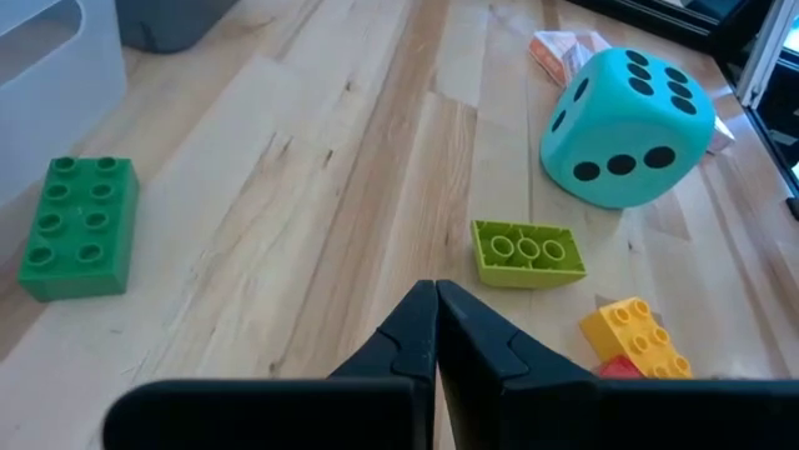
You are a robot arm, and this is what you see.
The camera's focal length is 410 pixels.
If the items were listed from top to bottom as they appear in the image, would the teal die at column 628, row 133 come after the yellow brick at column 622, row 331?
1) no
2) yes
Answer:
1)
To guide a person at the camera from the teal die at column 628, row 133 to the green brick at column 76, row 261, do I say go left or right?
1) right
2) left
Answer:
2)
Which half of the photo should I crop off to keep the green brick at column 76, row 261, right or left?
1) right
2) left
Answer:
1)
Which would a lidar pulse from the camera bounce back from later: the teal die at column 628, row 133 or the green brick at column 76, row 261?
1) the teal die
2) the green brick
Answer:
1)
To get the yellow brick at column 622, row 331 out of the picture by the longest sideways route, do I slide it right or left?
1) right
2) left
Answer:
2)
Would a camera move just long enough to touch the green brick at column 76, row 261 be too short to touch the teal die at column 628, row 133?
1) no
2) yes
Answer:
2)
